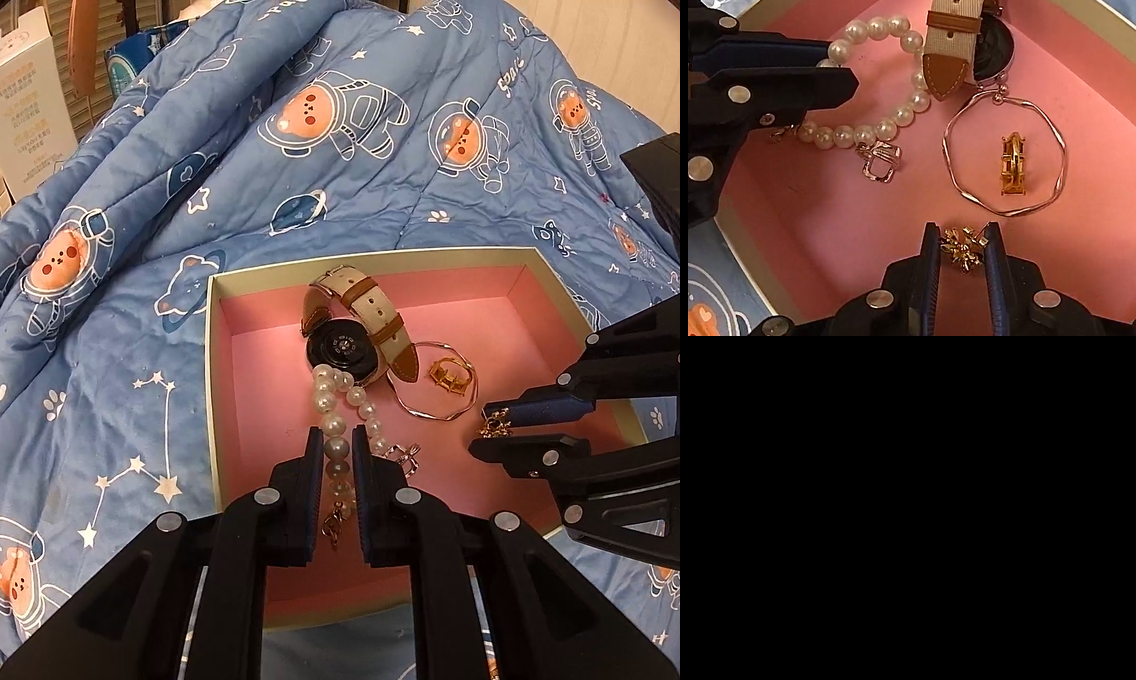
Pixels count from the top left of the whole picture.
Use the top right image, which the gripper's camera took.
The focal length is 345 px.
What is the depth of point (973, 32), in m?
0.11
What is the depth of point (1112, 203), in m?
0.13
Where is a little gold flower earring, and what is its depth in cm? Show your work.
Location: (964, 251)
Opposite edges: (964, 226), (964, 273)
Apparent size = 273 - 226 = 47 px
True size ≈ 1.8 cm
Distance from the camera = focal length · true size / apparent size = 345 · 1.8 / 47 = 13.2 cm
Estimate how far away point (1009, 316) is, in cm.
7.5
